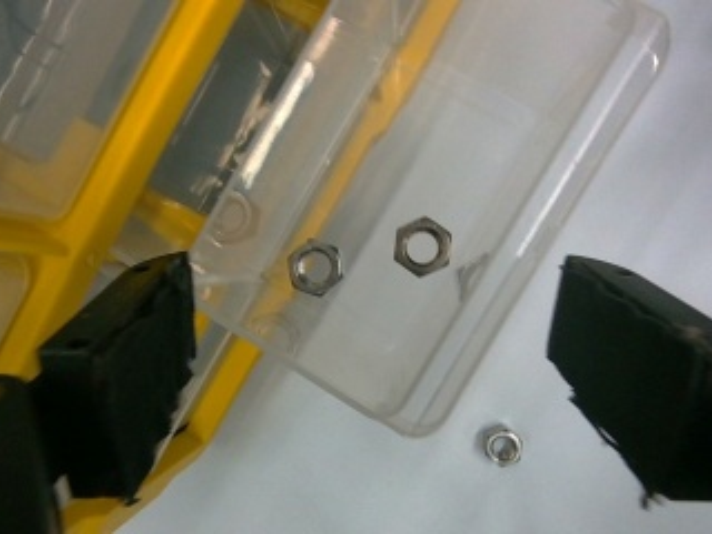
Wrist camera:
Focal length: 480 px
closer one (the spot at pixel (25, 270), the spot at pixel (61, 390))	the spot at pixel (61, 390)
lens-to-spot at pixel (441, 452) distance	310 mm
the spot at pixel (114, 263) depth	117 mm
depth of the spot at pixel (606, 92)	117 mm
